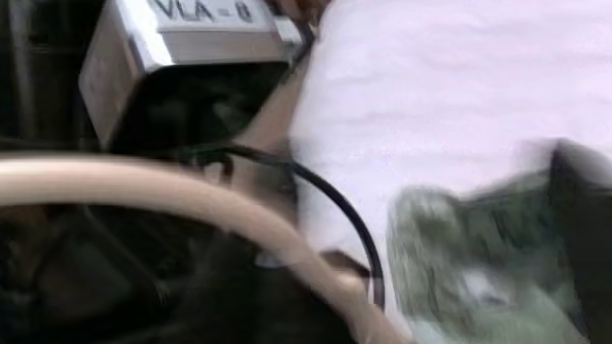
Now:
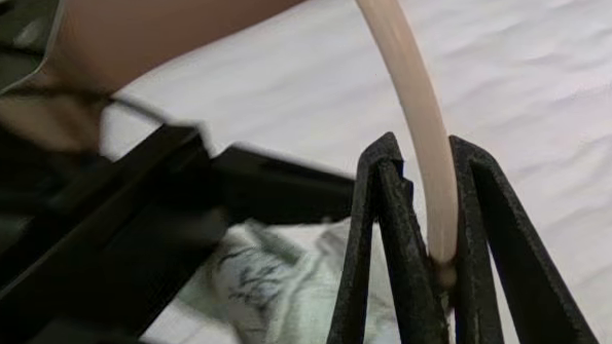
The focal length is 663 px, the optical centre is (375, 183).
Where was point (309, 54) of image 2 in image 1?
[539, 5]
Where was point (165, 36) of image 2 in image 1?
out of view
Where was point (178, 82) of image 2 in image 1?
out of view
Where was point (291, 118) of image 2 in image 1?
[501, 64]
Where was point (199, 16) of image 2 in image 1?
out of view
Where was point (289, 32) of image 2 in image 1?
out of view
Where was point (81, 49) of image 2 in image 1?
out of view
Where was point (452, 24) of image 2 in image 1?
out of view
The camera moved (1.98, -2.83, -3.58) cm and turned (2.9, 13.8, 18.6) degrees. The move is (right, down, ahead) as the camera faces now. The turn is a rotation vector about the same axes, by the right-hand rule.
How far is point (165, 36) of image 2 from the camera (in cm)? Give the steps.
Match in image 1: out of view, so can't triangulate
Depth by eye ≈ 165.0 cm
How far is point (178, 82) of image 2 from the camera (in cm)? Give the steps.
Match in image 1: out of view, so can't triangulate
Depth by eye ≈ 87.9 cm
